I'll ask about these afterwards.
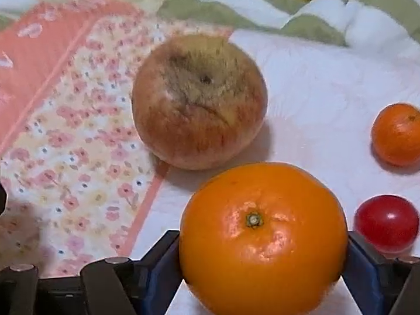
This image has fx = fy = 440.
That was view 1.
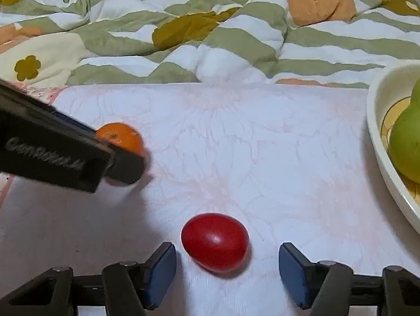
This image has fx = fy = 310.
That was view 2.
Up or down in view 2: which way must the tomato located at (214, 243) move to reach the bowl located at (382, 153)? Up
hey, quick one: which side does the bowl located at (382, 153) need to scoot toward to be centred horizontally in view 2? Left
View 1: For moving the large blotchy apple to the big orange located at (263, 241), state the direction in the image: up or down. Down
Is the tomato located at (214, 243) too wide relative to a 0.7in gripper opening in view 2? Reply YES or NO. YES
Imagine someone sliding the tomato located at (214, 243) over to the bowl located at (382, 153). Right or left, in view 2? Right
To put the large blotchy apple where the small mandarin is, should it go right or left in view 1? Right
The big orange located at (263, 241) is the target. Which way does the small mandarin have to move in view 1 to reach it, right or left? Left
